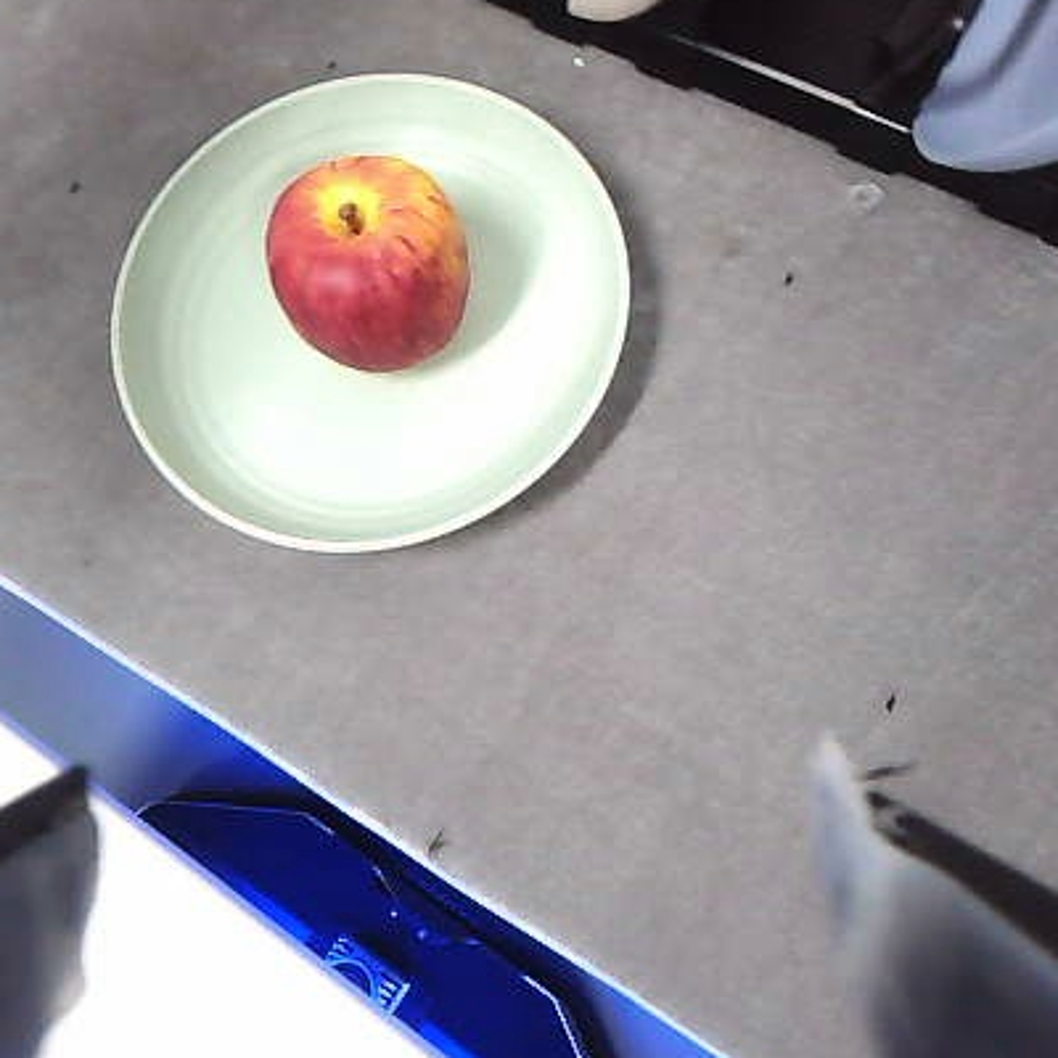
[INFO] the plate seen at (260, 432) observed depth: 18.2 inches
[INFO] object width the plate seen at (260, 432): 7.8 inches
